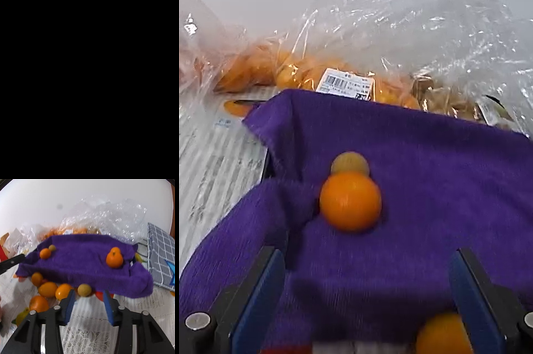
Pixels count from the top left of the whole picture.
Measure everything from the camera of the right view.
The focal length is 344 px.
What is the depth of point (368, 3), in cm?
38.4
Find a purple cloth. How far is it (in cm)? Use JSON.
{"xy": [456, 180], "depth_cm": 30.3}
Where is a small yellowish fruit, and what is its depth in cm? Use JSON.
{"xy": [351, 164], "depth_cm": 24.5}
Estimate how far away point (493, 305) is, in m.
0.080
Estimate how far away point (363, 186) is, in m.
0.214
